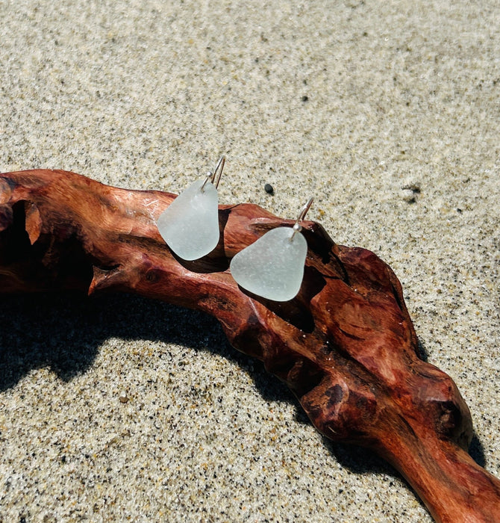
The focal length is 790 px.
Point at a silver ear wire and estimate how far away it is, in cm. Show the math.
Pixel: (301, 217)
Endpoints: (290, 240), (311, 198)
Size in the image = sqrt((311 - 290)^2 + (240 - 198)^2) = 47 px
Real size ≈ 1.3 cm
Depth = focal length * real size / size in the image = 790 * 1.3 / 47 = 21.9 cm
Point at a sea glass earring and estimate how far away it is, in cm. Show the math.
Pixel: (193, 218)
Endpoints: (178, 256), (222, 156)
Size in the image = sqrt((222 - 178)^2 + (256 - 156)^2) = 109 px
Real size ≈ 3.0 cm
Depth = focal length * real size / size in the image = 790 * 3.0 / 109 = 21.7 cm
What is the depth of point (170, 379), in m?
0.238
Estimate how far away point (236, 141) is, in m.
0.291
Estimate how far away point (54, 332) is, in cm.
24.1
